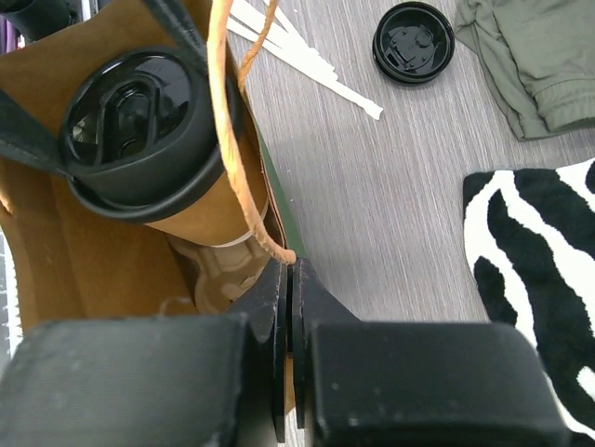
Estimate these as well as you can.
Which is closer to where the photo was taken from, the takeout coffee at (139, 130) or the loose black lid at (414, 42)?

the takeout coffee

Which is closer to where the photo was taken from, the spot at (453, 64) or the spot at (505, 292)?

the spot at (505, 292)

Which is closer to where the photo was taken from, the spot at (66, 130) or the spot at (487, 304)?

the spot at (66, 130)

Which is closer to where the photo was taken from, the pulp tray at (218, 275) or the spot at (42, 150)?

the spot at (42, 150)

